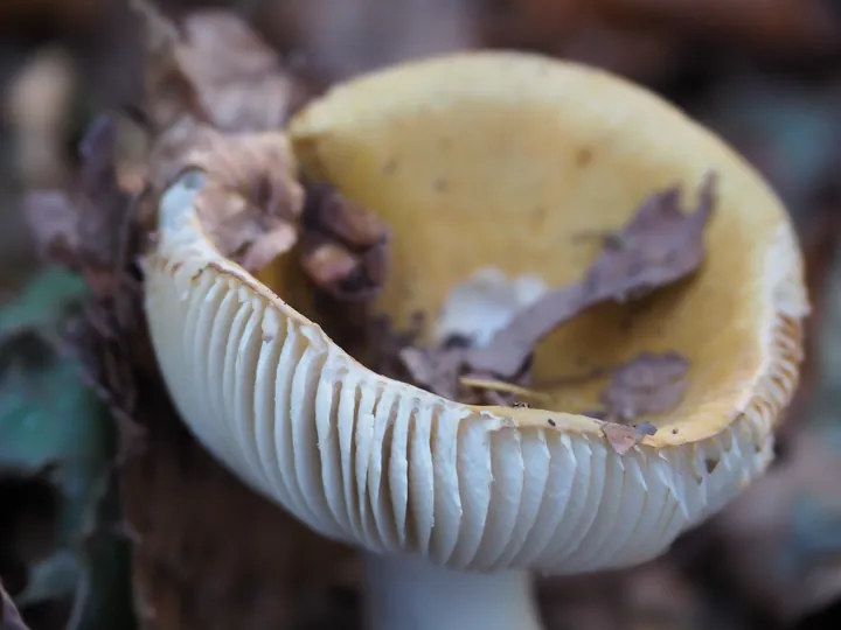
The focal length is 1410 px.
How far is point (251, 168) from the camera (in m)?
0.150
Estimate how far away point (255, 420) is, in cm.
12.8
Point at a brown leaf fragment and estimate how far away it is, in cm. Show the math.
Pixel: (604, 281)
Edge pixels: (438, 393), (711, 211)
Span in pixels = sqrt((711 - 438)^2 + (393 - 211)^2) = 328 px
Real span ≈ 3.7 cm
Depth = focal length * real span / span in pixels = 1410 * 3.7 / 328 = 15.9 cm
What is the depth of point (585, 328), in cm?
16.4
